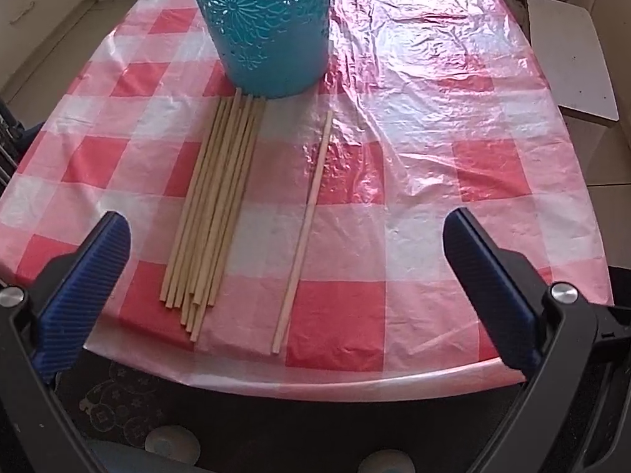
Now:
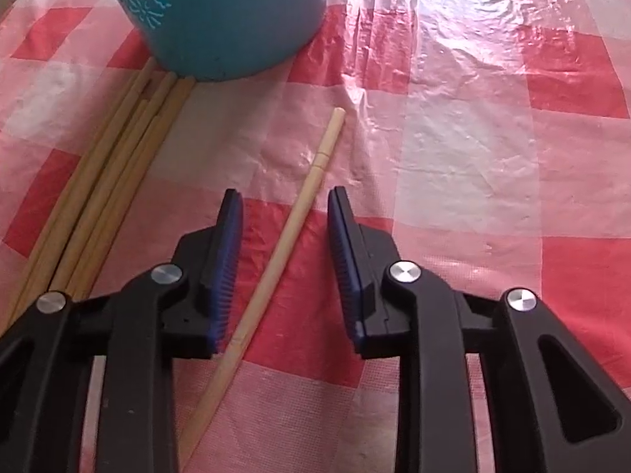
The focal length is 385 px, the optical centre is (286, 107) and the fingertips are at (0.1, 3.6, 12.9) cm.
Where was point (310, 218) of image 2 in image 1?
[346, 147]
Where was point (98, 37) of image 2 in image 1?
[186, 80]
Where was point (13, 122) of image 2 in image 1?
[140, 132]
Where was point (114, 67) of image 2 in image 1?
[209, 95]
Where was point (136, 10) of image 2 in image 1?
[242, 61]
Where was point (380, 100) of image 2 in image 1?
[366, 97]
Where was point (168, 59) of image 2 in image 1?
[254, 87]
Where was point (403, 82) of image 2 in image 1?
[375, 88]
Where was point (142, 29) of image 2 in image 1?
[238, 71]
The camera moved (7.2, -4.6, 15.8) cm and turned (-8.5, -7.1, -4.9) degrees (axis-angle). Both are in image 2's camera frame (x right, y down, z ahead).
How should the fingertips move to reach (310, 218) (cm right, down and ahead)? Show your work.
Same point in image 1: (346, 147)
Lens distortion: small
Corrected for the turn = (346, 147) rotated by (8.5, 7.1, 4.9) degrees = (394, 97)
Parallax in y = 97 - 218 = -121 px
Pixels from centre = 97 - 107 = -10 px
Depth = (focal length * move down - pixels from centre * move ahead) / parallax = (385 * (-4.6) - (-10) * 15.8) / (-121) = (-1771 - (-158)) / (-121) = -1613 / (-121) = 13.3 cm
Right of the camera = (x - centre x) * depth / focal length = (310 - 286) * 13.3 / 385 = 0.8 cm
Down from the camera = (y - centre y) * depth / focal length = (218 - 107) * 13.3 / 385 = 3.8 cm
From the fingertips = (right, down, depth) - fingertips = (0.8, 3.8, 13.3) - (0.1, 3.6, 12.9) = (0.7, 0.2, 0.4) cm
Between the fingers? yes
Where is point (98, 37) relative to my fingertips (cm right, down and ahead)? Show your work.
Same point in image 1: (186, 80)
Lens distortion: too large to triangulate
Estimated depth ≈ 22.2 cm
Right of the camera ≈ -12.1 cm
Down from the camera ≈ -4.5 cm
From the fingertips = (right, down, depth) - fingertips = (-12.1, -4.5, 22.2) - (0.1, 3.6, 12.9) = (-12.2, -8.1, 9.3) cm
Between the fingers? no
